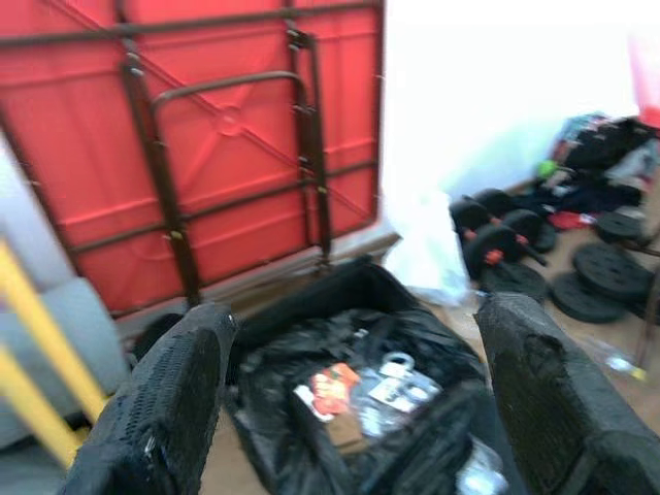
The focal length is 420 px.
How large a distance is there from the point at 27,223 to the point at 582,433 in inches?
41.26

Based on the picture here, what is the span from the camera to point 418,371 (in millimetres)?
926

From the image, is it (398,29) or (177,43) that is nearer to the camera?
(177,43)

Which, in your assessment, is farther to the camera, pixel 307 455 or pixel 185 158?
pixel 185 158

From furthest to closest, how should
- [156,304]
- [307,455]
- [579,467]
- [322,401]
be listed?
1. [156,304]
2. [322,401]
3. [307,455]
4. [579,467]

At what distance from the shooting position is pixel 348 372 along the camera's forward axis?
0.883 metres

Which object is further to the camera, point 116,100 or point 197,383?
point 116,100

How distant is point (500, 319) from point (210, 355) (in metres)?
0.064

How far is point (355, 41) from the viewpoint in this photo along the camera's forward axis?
0.995 meters

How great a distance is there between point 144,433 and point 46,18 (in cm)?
86.9

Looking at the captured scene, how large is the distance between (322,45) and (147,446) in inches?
40.13

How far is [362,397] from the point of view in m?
0.874

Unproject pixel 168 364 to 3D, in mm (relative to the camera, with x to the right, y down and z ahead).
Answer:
(-30, 21, 74)

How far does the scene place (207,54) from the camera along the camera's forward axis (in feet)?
2.756

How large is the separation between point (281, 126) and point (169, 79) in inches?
10.46

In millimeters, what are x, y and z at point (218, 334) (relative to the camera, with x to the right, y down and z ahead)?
(-26, 20, 92)

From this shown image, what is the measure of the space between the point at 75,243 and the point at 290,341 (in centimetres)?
49.9

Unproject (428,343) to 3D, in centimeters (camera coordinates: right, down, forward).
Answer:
(20.5, 21.3, 90.8)

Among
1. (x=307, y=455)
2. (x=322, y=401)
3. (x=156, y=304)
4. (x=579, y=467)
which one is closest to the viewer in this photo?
(x=579, y=467)

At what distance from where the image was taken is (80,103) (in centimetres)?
77.0

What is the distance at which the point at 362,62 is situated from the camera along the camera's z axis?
3.382ft

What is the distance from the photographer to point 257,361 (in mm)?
848

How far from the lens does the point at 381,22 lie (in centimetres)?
100.7
